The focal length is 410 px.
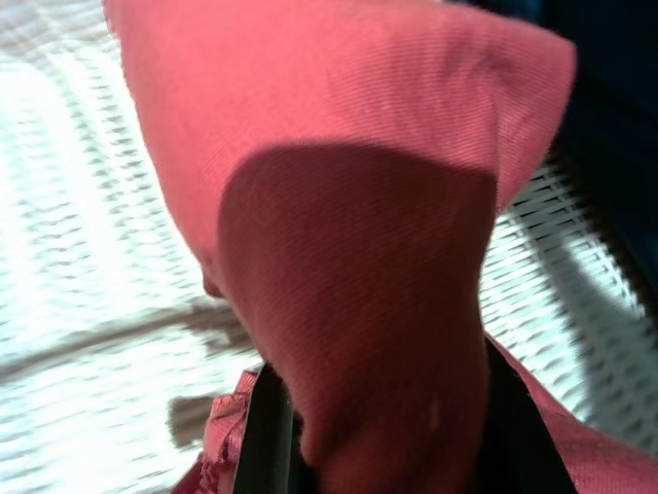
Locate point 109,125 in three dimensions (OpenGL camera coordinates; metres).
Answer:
(-0.085, 0.048, -0.154)

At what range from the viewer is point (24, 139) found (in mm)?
149

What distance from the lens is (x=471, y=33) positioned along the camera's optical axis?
0.066 meters

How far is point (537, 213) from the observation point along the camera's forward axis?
0.155 metres

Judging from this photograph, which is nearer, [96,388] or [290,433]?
[290,433]

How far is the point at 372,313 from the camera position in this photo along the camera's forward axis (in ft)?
0.201

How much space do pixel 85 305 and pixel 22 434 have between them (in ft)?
0.133

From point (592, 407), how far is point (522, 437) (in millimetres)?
88

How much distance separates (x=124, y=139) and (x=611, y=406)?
197 mm

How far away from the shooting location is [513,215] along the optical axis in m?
0.154

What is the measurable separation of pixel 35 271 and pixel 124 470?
72 millimetres

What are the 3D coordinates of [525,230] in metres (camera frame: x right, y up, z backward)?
(0.075, 0.008, -0.152)

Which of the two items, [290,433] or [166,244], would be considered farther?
[166,244]

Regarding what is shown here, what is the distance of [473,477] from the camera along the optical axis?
0.230 feet

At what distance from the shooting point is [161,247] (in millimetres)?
140

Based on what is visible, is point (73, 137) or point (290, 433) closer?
point (290, 433)

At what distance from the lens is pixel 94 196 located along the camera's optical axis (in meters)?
0.144
